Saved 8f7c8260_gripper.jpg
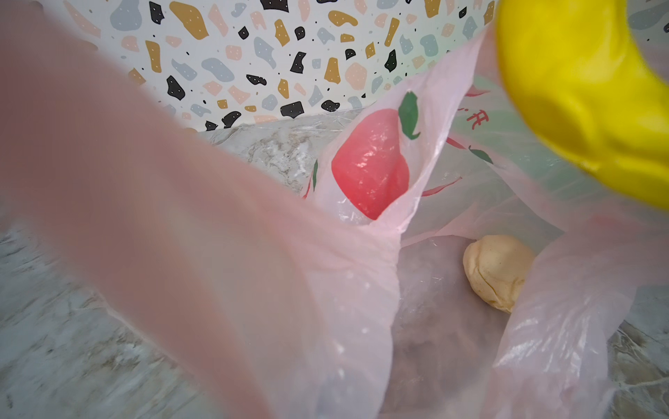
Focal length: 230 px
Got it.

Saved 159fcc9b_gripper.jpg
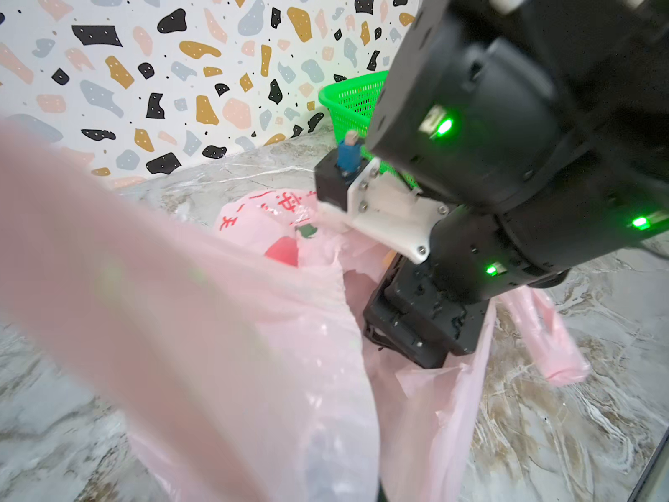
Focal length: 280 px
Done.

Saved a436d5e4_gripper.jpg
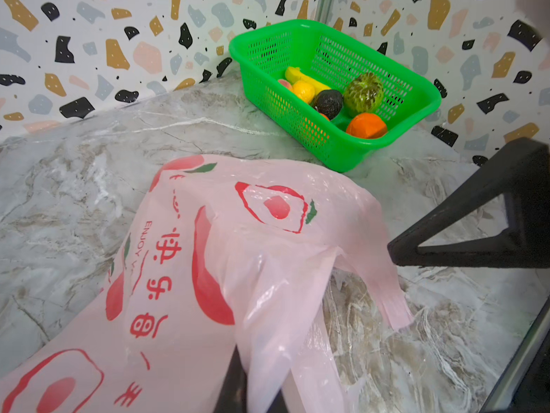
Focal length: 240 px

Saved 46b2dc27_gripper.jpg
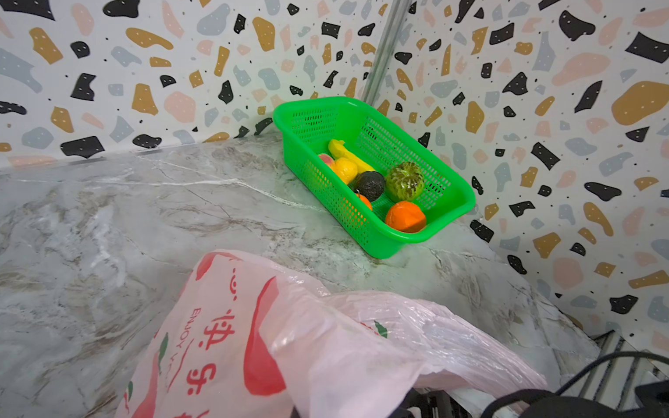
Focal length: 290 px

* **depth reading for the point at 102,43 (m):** 0.44
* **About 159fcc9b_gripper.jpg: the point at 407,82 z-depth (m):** 0.08
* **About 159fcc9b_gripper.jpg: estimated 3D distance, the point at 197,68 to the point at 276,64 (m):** 0.15
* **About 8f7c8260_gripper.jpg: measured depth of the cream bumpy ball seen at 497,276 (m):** 0.24
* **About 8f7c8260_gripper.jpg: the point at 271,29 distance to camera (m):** 0.47
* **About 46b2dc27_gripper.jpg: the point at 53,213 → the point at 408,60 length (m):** 0.76
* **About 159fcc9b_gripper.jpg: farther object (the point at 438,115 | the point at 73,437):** point at 73,437
